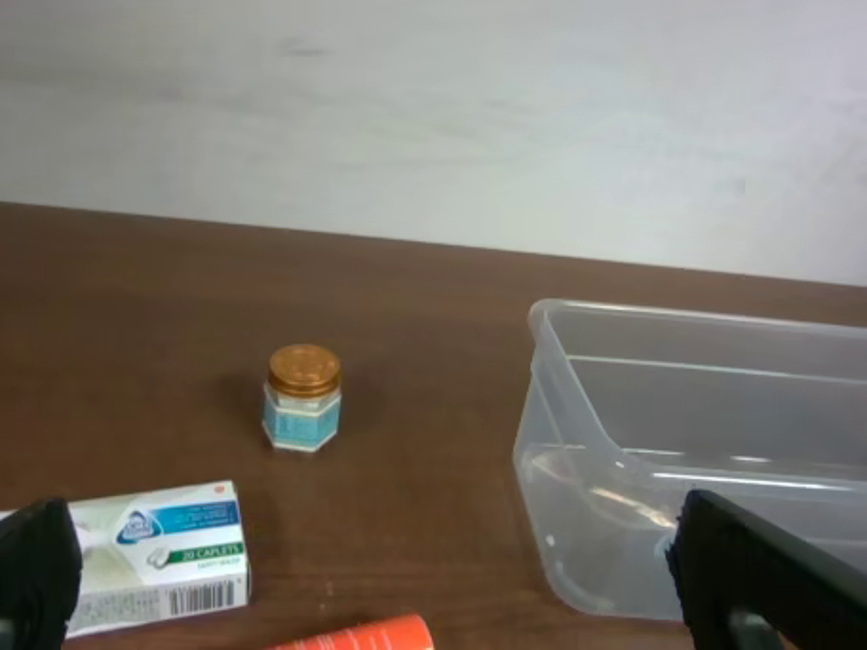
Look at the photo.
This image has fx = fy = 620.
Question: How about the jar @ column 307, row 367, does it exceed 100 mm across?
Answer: Nope.

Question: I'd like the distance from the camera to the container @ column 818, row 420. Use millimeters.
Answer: 373 mm.

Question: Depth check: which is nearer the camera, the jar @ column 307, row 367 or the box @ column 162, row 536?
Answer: The box.

